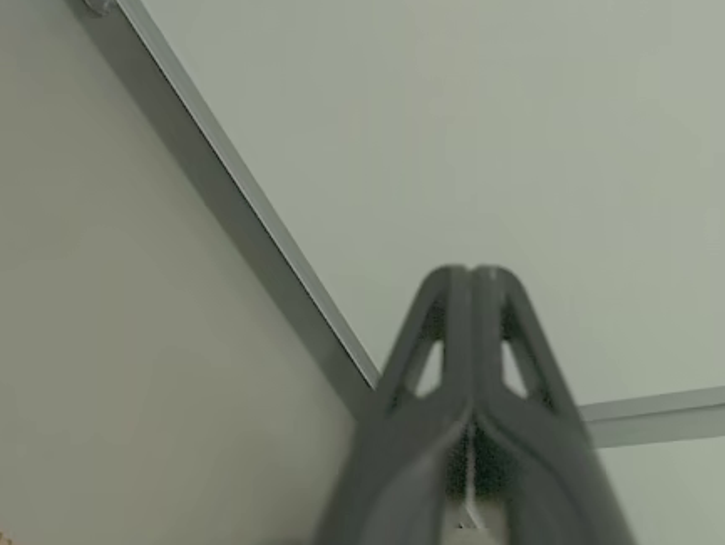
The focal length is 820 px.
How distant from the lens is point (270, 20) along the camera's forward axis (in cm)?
70.7

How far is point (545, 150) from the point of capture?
2.347 ft

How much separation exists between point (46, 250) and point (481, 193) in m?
0.38

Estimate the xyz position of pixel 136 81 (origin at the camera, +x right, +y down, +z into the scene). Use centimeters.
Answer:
(-22.2, -19.0, 84.7)

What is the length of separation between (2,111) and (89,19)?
16.0cm

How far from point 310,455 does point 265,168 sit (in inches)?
13.64

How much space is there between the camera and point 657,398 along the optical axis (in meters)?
0.86

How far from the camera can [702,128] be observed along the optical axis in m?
0.66

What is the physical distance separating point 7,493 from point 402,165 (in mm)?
421

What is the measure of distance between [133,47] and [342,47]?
0.841 ft

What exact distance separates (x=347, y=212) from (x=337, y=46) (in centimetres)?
16.8

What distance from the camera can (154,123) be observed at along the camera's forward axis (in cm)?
85.3

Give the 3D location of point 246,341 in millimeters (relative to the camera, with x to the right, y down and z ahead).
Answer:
(-122, 75, 901)

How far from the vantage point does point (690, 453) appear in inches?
35.24

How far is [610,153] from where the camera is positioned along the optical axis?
0.70 meters

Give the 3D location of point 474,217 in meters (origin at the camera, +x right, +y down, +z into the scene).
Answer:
(0.109, -0.053, 0.776)

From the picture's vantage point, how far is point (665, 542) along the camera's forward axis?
997mm

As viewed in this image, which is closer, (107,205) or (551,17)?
(551,17)

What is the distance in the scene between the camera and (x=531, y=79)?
2.224 ft
